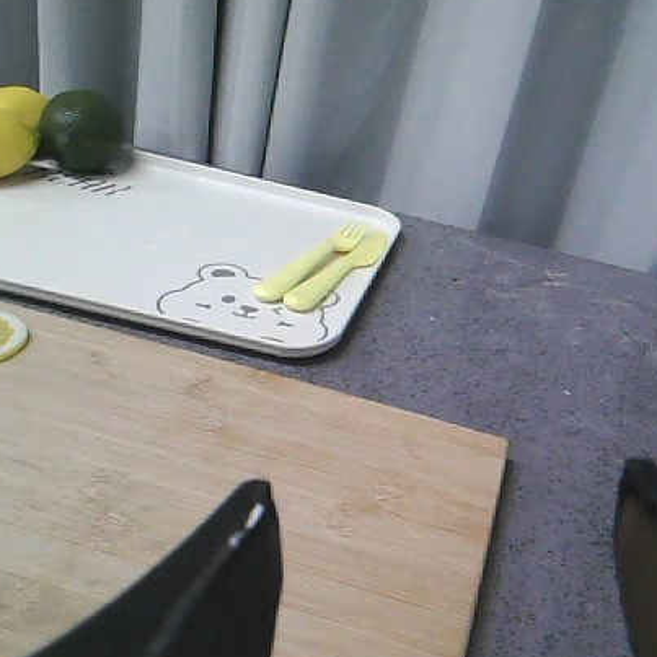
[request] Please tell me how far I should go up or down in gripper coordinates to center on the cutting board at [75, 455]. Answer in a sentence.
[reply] The up/down move of the end effector in its own frame that lines it up with the cutting board at [75, 455] is 4.9 inches down.
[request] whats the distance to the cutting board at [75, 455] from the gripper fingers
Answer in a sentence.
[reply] The cutting board at [75, 455] is located 12.3 inches from the end effector's fingertips.
